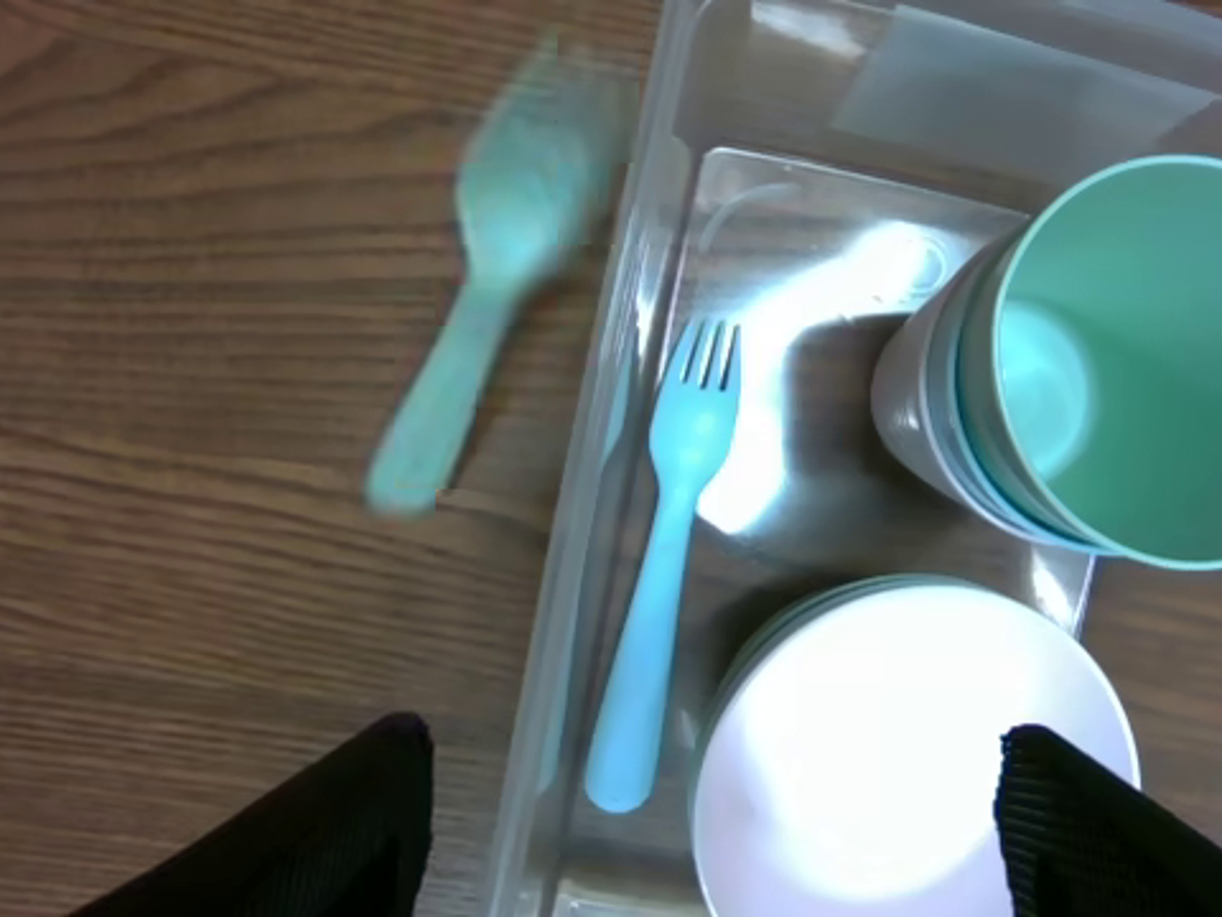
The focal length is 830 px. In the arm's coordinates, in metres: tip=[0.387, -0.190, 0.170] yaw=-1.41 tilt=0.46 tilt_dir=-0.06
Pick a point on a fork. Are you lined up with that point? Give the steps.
Fork: pixel (665, 602)
Going straight down, the gripper lands at: (663, 567)
Gap right in the image ~ 0.001 m
Gap up in the image ~ -0.010 m
Image right, in the arm's axes = (cos(yaw), sin(yaw)) = (cos(-1.41), sin(-1.41)) = (0.160, -0.987)
Image up, in the arm's axes = (-sin(yaw), cos(yaw)) = (0.987, 0.160)
Move = gap right * image right + gap up * image up = 0.001 * (0.160, -0.987) + (-0.010) * (0.987, 0.160) = (-0.010, -0.003) m
Goal = tip + move = (0.387, -0.190) + (-0.010, -0.003) = (0.377, -0.193) m
Distance to move = sqrt((-0.010)**2 + (-0.003)**2) = 0.010 m
Lined up (within 0.02 m)? 0.010 < 0.02, so yes
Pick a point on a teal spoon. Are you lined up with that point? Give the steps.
Teal spoon: pixel (479, 278)
Going straight down, the gripper lands at: (663, 567)
Gap right in the image ~ -0.058 m
Gap up in the image ~ 0.090 m
Image right, in the arm's axes = (cos(yaw), sin(yaw)) = (cos(-1.41), sin(-1.41)) = (0.160, -0.987)
Image up, in the arm's axes = (-sin(yaw), cos(yaw)) = (0.987, 0.160)
Move = gap right * image right + gap up * image up = -0.058 * (0.160, -0.987) + 0.090 * (0.987, 0.160) = (0.080, 0.072) m
Goal = tip + move = (0.387, -0.190) + (0.080, 0.072) = (0.467, -0.118) m
Distance to move = sqrt(0.080**2 + 0.072**2) = 0.108 m
Lined up (within 0.02 m)? 0.108 >= 0.02, so no
